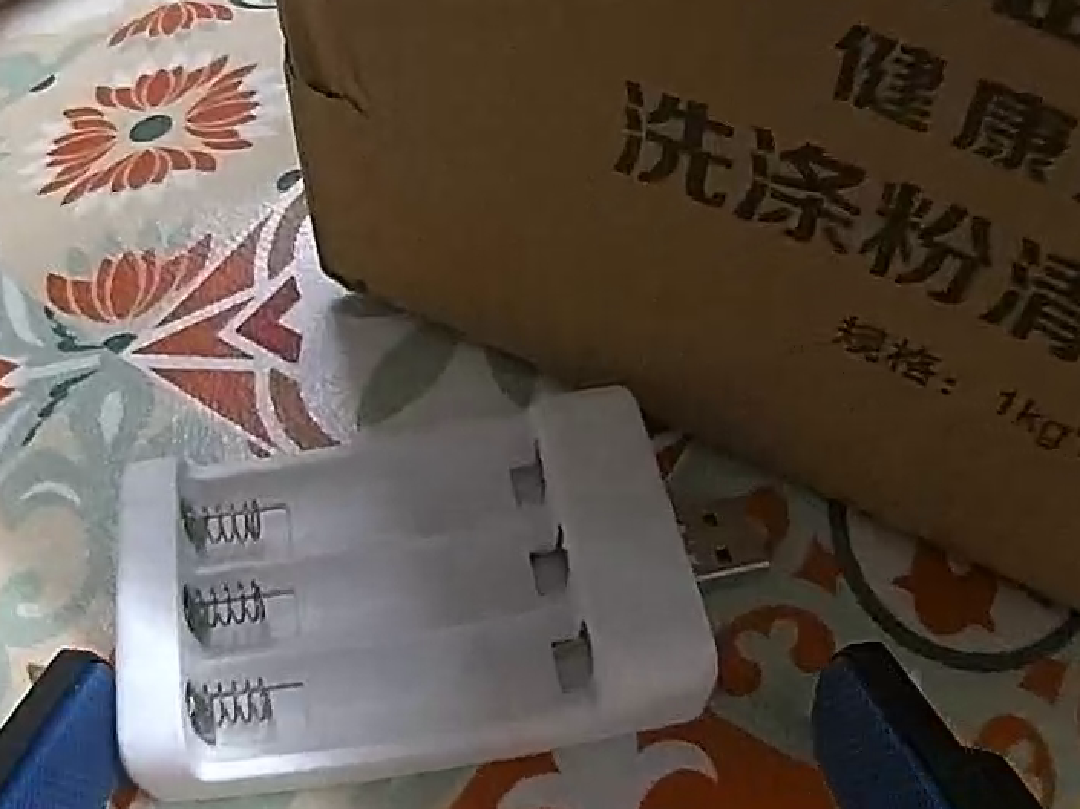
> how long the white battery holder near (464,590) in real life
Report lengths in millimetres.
72 millimetres
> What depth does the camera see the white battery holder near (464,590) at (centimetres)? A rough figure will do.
12 centimetres
